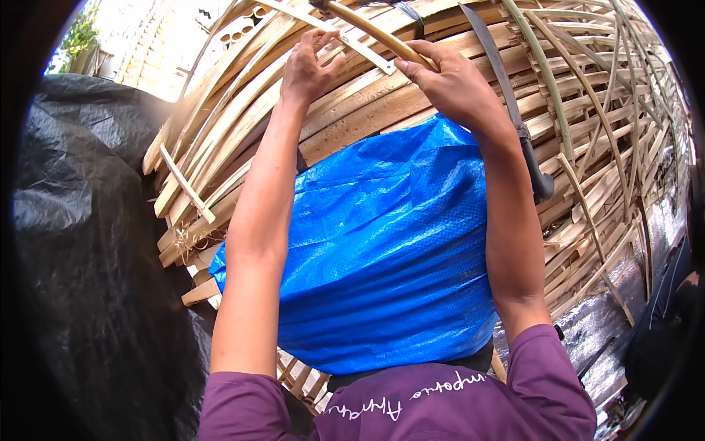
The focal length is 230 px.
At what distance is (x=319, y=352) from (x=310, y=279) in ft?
0.662

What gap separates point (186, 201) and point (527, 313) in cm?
69.8

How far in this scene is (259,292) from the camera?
0.193 m

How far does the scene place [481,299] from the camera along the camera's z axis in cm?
29.5

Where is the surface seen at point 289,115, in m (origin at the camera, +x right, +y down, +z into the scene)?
(-0.099, -0.139, 0.278)

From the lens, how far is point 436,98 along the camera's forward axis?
0.582ft

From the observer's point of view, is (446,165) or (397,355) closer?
(446,165)

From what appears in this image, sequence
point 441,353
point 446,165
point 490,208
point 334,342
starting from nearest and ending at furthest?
point 490,208 < point 446,165 < point 441,353 < point 334,342

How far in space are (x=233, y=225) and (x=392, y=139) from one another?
248mm

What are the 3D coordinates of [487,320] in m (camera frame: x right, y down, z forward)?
(0.210, 0.172, 0.303)

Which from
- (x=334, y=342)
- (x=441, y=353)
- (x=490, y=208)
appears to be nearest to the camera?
(x=490, y=208)

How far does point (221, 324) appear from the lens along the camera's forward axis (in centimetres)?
16.7

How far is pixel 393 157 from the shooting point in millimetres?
337

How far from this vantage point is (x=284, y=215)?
0.259 metres

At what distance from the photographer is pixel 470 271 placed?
27.9 centimetres

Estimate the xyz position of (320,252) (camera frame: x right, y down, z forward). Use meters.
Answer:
(-0.067, 0.059, 0.363)

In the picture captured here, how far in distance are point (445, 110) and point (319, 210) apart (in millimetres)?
247

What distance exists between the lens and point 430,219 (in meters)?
0.258

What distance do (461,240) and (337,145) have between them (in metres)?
0.252

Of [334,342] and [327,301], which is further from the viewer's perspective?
[334,342]

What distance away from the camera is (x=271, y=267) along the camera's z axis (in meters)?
0.221

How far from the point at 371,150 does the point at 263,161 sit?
0.169m
